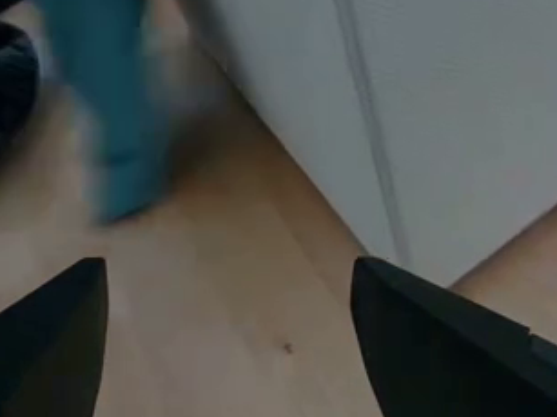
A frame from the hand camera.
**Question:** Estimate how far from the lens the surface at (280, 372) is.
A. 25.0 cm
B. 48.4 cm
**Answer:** A

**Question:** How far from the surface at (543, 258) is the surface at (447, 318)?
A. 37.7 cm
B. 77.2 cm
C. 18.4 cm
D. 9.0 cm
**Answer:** C

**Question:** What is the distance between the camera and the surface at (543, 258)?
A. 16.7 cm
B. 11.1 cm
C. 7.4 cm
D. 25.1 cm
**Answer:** D

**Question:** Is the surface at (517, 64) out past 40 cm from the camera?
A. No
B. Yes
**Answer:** A

